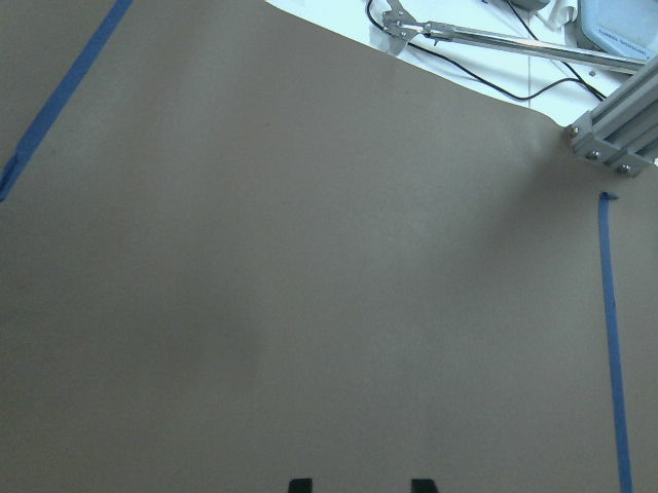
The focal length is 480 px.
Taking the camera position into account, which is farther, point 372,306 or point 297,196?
point 297,196

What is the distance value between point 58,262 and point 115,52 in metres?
0.173

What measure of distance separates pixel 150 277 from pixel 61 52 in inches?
7.53

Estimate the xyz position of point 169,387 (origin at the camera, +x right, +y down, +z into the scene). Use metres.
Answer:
(-0.093, 0.080, 0.277)

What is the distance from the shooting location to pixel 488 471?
297 millimetres

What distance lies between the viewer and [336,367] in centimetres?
30.3

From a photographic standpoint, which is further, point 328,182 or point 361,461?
point 328,182

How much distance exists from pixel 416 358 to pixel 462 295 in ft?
0.201

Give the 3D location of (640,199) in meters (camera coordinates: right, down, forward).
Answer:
(0.278, -0.044, 0.428)

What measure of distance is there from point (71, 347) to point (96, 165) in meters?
0.123

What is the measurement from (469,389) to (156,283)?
0.214m

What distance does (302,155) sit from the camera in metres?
0.364

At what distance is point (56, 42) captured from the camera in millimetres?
354

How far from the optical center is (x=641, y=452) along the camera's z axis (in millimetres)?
326

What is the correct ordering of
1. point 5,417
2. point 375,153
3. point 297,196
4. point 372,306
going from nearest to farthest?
point 5,417
point 372,306
point 297,196
point 375,153

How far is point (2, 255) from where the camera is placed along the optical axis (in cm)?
28.5

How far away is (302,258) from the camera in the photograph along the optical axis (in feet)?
1.081

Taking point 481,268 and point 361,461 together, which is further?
point 481,268

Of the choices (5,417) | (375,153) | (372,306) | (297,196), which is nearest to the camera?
(5,417)

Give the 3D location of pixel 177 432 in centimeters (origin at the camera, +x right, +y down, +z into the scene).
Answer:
(-8.5, 10.3, 26.8)

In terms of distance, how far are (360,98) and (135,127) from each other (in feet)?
0.590

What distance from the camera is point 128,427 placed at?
10.39 inches

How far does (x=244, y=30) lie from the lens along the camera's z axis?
402 millimetres
